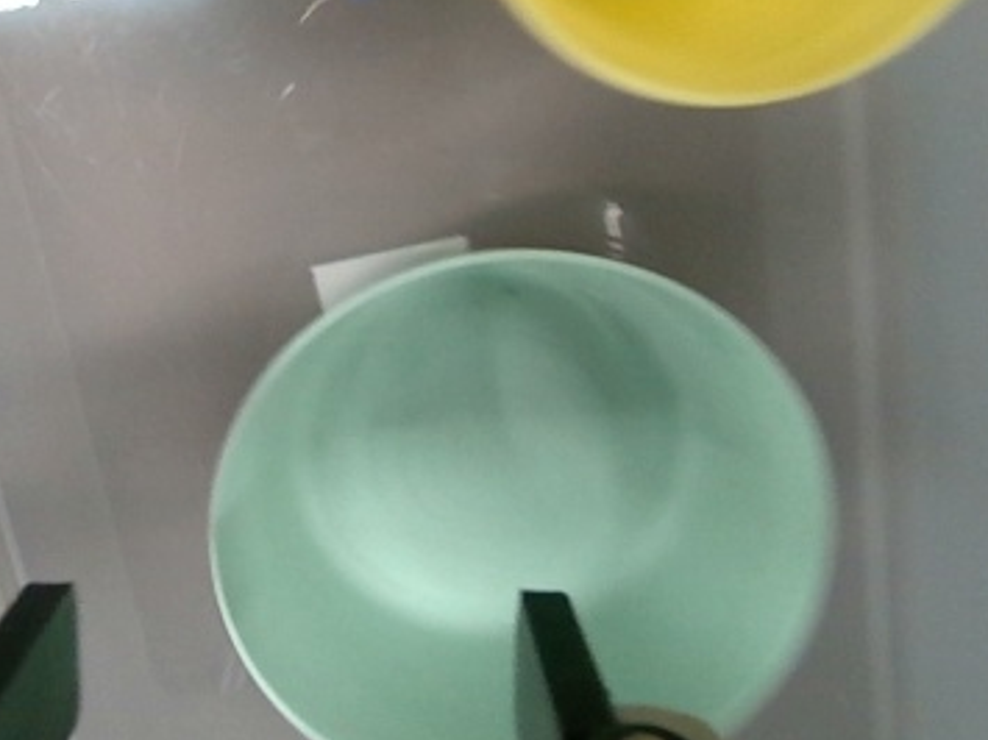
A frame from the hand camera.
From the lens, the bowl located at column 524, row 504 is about 26 centimeters away.
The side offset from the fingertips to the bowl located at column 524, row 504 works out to 5 centimeters to the right.
